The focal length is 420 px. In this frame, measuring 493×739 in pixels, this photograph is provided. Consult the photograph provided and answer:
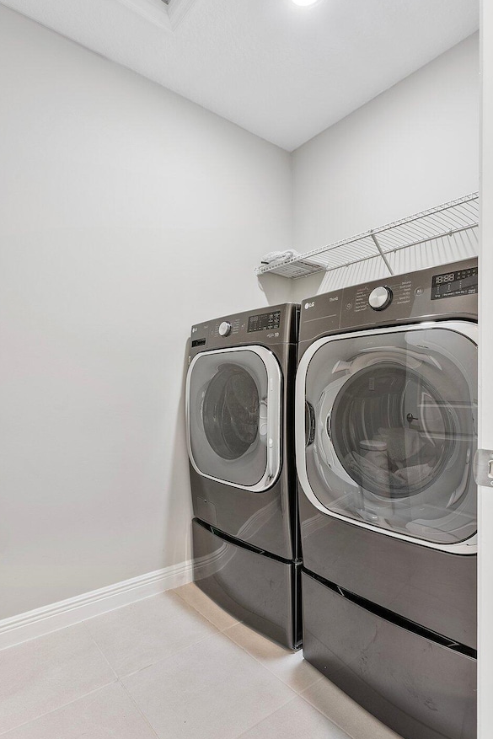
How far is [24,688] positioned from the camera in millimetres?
1385

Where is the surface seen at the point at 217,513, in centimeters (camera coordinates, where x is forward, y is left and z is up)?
(189, 13, -65)

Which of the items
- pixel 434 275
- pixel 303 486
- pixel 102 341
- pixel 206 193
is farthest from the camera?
pixel 206 193

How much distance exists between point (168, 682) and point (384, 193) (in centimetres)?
230

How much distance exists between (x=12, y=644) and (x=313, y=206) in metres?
2.60

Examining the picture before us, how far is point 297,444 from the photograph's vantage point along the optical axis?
1473 mm

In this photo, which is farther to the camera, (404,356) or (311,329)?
(311,329)

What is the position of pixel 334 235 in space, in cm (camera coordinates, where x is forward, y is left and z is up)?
(239, -50, 76)

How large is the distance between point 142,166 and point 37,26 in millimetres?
641

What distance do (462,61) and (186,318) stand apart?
168 centimetres

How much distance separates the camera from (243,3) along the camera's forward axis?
1.68 metres

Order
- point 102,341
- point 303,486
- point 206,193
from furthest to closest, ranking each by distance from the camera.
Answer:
1. point 206,193
2. point 102,341
3. point 303,486

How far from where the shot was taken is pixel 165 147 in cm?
212

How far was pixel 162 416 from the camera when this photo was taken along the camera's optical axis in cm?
205

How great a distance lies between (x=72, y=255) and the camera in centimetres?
181

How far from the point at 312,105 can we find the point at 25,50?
1.38 metres

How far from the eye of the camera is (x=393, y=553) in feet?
3.93

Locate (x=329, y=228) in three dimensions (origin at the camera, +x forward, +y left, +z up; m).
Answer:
(2.44, -0.48, 0.81)

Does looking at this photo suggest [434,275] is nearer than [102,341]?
Yes

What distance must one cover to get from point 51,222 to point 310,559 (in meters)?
1.67

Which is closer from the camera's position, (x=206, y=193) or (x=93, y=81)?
(x=93, y=81)

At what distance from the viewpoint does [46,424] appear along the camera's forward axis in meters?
1.72

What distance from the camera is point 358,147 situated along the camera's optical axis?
7.50 ft
